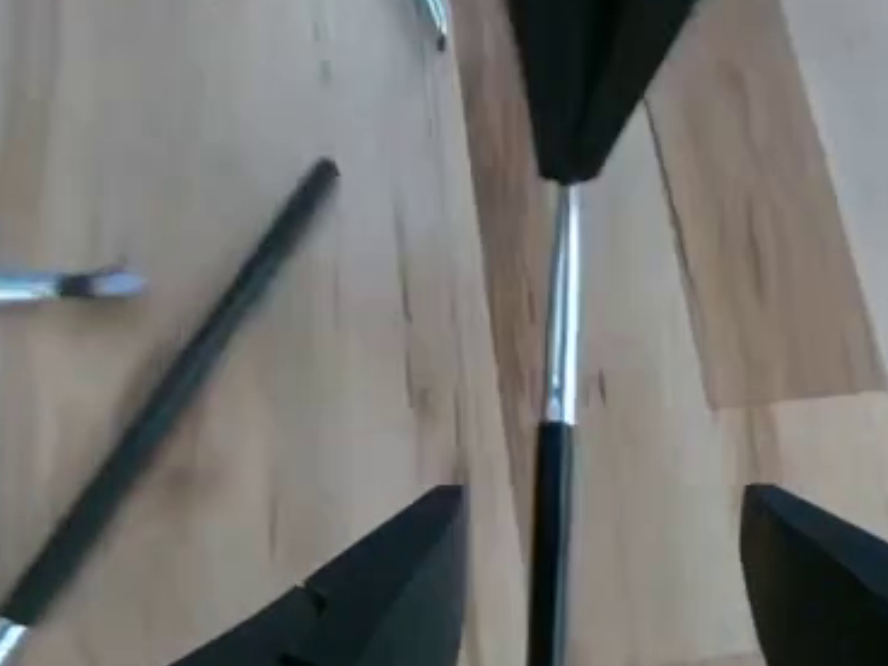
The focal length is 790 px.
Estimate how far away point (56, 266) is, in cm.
15.5
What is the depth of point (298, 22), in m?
0.182
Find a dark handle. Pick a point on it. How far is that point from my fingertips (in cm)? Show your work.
Where the fingertips would meet: pixel (617, 512), depth: about 10.9 cm
Dark handle: pixel (124, 466), depth: about 14.3 cm
Ahead = object depth - fingertip depth = 14.3 - 10.9 = 3.4 cm
Right of the fingertips: about -8.7 cm
Down from the fingertips: about -0.2 cm
Total distance = sqrt(ahead^2 + right^2 + down^2) = sqrt(3.4^2 + (-8.7)^2 + (-0.2)^2) = 9.3 cm
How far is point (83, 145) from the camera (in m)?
0.164
